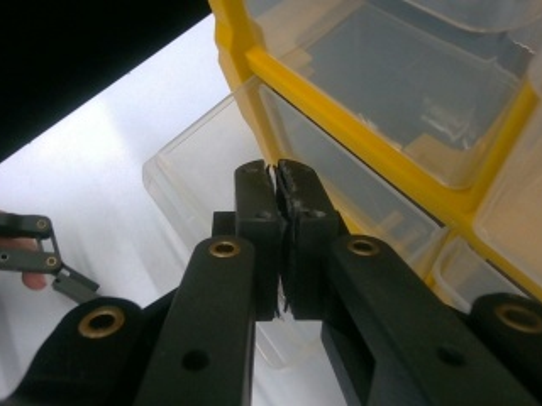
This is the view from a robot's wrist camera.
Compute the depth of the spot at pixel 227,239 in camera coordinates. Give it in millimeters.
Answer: 80 mm
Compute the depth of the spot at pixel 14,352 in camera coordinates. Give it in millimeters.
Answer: 265 mm
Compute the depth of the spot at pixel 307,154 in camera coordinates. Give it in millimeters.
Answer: 219 mm
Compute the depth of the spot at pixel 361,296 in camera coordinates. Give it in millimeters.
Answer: 64 mm
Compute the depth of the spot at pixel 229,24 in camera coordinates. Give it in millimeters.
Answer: 166 mm
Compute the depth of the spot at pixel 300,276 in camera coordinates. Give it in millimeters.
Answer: 86 mm
